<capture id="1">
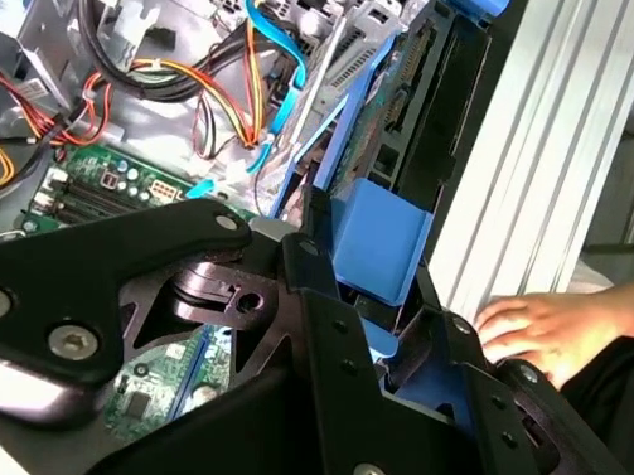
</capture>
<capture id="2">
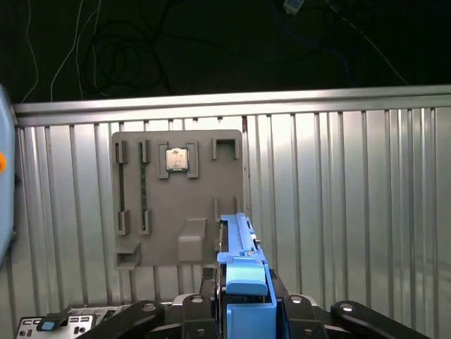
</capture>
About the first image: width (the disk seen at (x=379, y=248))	3 centimetres
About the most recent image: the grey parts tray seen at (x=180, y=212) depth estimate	45 centimetres
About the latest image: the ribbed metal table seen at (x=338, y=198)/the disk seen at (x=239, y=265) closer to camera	The disk
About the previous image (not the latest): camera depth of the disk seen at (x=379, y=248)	14 centimetres
